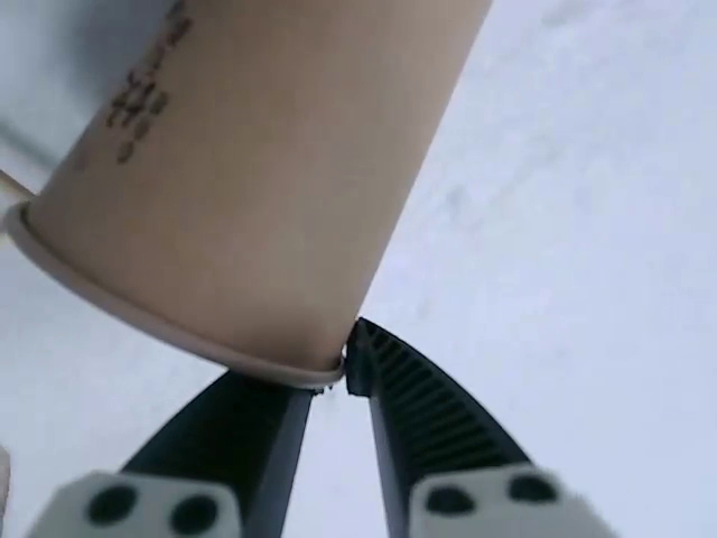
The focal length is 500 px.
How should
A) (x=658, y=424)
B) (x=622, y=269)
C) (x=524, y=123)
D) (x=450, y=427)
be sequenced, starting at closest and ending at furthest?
(x=450, y=427)
(x=524, y=123)
(x=622, y=269)
(x=658, y=424)

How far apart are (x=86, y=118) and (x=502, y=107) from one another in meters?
0.125

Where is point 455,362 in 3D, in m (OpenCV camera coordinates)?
(0.034, 0.037, 0.199)

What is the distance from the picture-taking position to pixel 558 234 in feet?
0.608

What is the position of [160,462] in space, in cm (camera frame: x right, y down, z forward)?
(-3.5, 3.2, 8.5)

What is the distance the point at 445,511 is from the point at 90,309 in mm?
138

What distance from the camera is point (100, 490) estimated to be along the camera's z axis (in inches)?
2.95

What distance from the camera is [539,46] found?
15.8 centimetres

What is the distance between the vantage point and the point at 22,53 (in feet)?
0.443

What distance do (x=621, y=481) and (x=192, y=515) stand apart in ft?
0.770

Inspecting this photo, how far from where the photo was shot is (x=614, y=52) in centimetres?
16.3

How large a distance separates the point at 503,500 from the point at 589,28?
0.146 metres

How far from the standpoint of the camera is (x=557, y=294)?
7.69 inches

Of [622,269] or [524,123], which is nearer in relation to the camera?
[524,123]

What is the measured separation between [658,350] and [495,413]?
7.4cm

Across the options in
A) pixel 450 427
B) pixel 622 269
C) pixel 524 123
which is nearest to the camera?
pixel 450 427

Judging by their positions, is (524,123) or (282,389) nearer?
(282,389)

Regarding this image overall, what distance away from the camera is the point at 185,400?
184 mm

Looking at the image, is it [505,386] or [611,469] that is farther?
[611,469]

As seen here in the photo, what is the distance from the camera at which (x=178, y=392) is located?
182 millimetres

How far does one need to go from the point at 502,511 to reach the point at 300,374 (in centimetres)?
5.1

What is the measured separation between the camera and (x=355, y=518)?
0.727 feet

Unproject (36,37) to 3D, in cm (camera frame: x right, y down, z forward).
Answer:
(-8.9, -6.2, 13.4)
